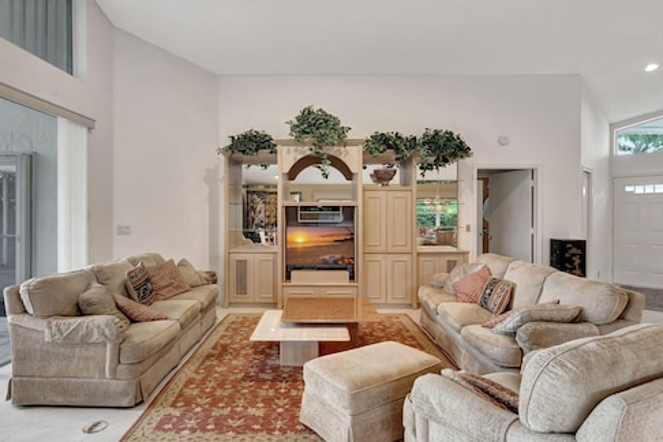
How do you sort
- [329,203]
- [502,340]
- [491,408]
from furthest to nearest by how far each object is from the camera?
[329,203] > [502,340] > [491,408]

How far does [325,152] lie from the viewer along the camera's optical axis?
16.6 ft

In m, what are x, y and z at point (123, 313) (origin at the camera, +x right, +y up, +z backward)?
(-1.67, -0.74, -3.19)

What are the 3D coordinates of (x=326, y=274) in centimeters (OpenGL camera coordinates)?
(-7, -69, -516)

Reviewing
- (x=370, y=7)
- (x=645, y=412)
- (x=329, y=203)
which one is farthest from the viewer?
(x=329, y=203)

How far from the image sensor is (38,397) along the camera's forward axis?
2.66 meters

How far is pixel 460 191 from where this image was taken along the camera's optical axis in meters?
5.79

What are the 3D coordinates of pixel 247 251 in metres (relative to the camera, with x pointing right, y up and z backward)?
(-1.12, -0.40, -5.29)

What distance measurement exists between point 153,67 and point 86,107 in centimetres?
117

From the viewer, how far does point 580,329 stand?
278cm

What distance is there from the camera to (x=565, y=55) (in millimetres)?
5170

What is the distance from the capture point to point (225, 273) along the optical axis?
17.3 ft

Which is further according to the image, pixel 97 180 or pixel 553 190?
pixel 553 190

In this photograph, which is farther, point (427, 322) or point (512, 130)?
point (512, 130)

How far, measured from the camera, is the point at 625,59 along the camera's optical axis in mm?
5262

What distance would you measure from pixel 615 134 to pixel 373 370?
7.83 metres

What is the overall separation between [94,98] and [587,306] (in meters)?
5.09

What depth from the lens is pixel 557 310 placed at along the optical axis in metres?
2.84

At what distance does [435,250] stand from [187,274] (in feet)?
10.4

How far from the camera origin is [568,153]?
5.82 metres

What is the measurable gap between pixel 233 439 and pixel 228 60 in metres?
4.59

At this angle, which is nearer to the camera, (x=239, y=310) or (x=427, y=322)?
(x=427, y=322)

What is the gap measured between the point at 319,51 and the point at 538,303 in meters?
3.80
